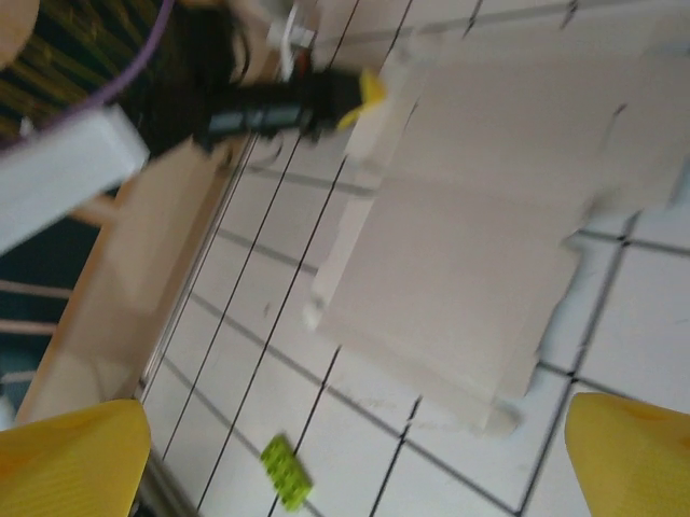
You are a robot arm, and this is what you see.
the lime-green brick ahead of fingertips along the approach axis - 197 mm
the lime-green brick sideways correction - left: 55 mm
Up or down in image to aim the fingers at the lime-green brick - down
